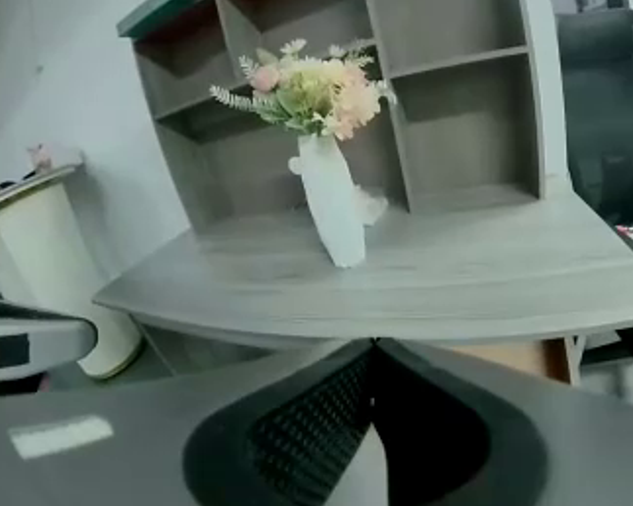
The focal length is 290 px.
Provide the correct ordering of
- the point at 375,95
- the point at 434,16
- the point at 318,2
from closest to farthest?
the point at 375,95 → the point at 434,16 → the point at 318,2

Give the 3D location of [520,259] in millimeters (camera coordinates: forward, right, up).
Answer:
(362, 285, -19)

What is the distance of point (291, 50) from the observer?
33.2 centimetres

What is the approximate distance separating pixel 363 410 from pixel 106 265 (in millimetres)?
1857

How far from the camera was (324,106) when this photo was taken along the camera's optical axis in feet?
1.150

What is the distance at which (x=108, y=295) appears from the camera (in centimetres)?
69.7

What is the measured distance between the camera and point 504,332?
0.281 m

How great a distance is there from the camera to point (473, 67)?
0.497 m

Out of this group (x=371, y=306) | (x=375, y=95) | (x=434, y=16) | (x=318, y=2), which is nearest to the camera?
(x=375, y=95)

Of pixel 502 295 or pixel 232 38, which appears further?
pixel 232 38

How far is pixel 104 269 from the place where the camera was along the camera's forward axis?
156.7 centimetres

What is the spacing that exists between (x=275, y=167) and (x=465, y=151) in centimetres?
51.2

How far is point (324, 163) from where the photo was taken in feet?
1.333

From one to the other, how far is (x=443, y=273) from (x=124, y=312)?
654 mm

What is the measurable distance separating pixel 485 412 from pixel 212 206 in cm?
97.6

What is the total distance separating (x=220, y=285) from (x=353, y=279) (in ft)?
0.881

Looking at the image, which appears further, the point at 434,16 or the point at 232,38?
the point at 232,38

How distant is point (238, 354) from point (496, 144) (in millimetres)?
981

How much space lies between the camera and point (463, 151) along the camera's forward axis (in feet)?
1.968

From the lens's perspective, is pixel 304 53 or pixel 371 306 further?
pixel 304 53

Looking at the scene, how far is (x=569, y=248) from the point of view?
33.6cm

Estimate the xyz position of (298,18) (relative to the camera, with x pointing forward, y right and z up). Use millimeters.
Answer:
(578, -65, 546)

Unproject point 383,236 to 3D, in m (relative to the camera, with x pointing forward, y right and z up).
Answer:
(0.559, 0.126, 0.030)
